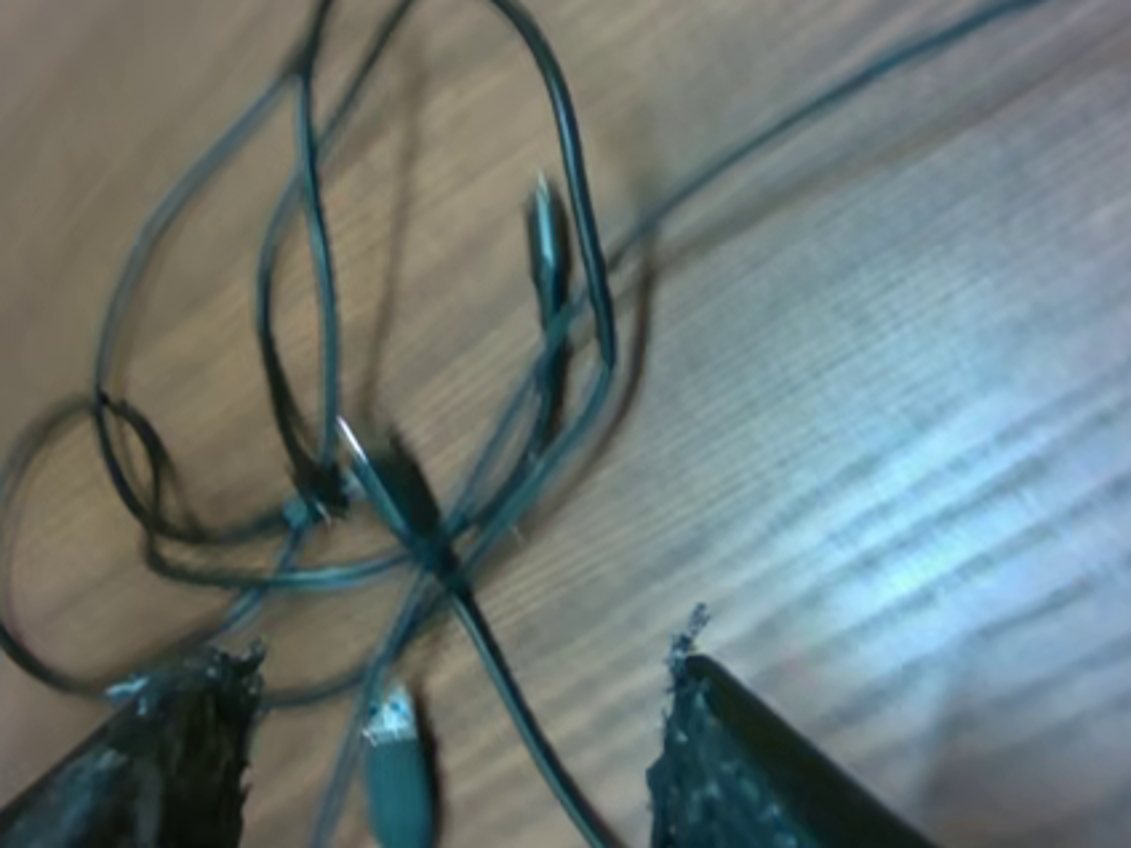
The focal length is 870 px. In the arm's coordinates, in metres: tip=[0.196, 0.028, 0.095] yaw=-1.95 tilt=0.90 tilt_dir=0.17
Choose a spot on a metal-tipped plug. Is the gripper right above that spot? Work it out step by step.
Metal-tipped plug: at (401, 772)
Going straight down, the gripper lands at: (753, 677)
Error right in the image ≈ -0.085 m
Error up in the image ≈ -0.023 m
Image right, in the arm's axes = (cos(yaw), sin(yaw)) = (cos(-1.95), sin(-1.95)) = (-0.370, -0.929)
Image up, in the arm's axes = (-sin(yaw), cos(yaw)) = (0.929, -0.370)
Move = error right × image right + error up × image up = -0.085 × (-0.370, -0.929) + (-0.023) × (0.929, -0.370) = (0.010, 0.087) m
Target = tip + move = (0.196, 0.028) + (0.010, 0.087) = (0.206, 0.115) m
Distance to move = √(0.010² + 0.087²) = 0.088 m
Lined up (within 0.02 m)? 0.088 ≥ 0.02, so no
